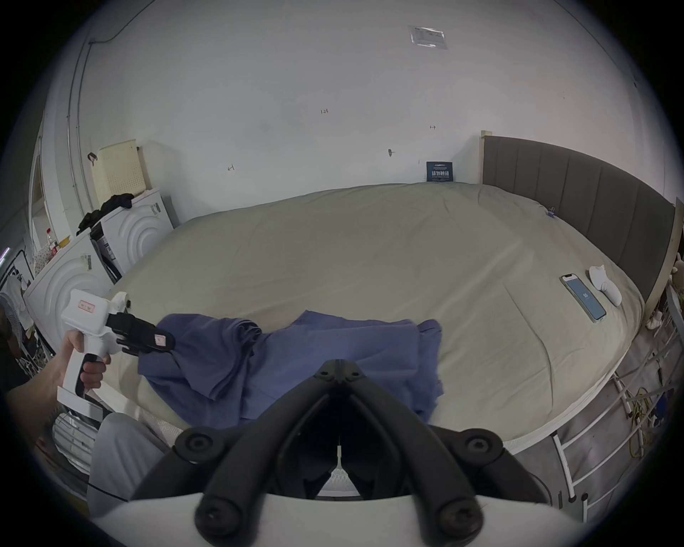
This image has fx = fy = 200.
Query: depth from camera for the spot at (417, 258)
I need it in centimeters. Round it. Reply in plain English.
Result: The camera is separated from the spot at (417, 258) by 41 cm.
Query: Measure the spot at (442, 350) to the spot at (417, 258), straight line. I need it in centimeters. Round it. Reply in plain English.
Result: A string stretched from the spot at (442, 350) to the spot at (417, 258) would measure 22 cm.
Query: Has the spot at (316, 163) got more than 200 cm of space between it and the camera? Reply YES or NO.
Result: NO
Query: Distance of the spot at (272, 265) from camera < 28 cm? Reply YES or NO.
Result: NO
